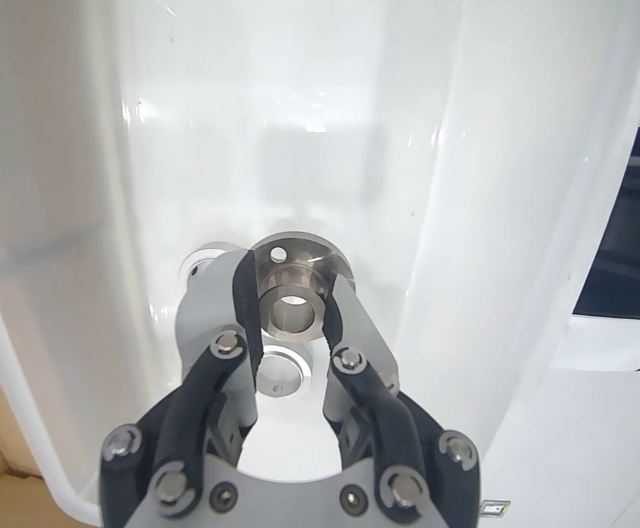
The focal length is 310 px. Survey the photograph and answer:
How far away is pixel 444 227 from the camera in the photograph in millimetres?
179

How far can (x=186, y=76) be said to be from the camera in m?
0.16

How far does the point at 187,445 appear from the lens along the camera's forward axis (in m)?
0.06

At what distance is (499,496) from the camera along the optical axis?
112.1 centimetres

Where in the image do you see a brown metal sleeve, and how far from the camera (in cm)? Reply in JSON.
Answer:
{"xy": [298, 255], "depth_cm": 12.9}

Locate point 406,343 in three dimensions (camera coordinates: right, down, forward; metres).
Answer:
(0.057, 0.052, 0.205)

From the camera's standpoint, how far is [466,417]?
0.22m

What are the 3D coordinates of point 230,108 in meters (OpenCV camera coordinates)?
(-0.047, -0.082, 0.161)

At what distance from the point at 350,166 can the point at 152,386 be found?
207 millimetres

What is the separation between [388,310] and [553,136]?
0.12 metres

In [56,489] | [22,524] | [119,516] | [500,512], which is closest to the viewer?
[119,516]

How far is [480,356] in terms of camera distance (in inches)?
8.08

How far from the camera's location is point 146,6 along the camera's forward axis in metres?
0.14

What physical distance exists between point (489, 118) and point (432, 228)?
5.9 cm

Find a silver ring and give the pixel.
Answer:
(281, 373)

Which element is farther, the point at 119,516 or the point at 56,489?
the point at 56,489

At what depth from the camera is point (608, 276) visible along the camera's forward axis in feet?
1.80

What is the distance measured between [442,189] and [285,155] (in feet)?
0.28
